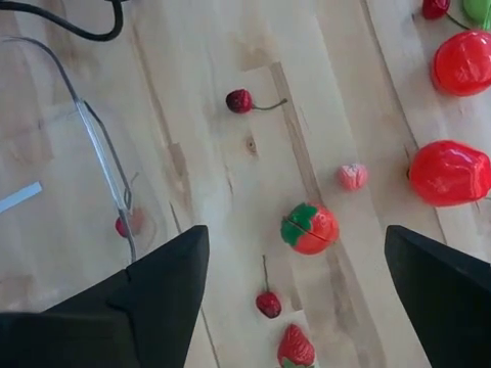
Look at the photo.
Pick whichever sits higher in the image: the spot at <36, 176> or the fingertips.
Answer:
the spot at <36, 176>
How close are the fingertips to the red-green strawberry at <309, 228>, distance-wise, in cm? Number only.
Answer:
15.4
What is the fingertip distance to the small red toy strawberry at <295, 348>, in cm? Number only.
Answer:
20.5
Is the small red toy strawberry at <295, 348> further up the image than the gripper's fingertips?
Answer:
no
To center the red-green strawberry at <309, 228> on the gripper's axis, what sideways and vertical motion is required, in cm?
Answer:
right: 1.7, down: 7.0
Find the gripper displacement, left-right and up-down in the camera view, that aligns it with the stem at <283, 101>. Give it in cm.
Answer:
left: 0.2, up: 1.8
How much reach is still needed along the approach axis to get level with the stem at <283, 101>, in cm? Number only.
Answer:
21.8
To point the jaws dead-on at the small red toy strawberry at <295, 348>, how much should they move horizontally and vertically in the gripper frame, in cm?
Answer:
right: 0.7, down: 17.0
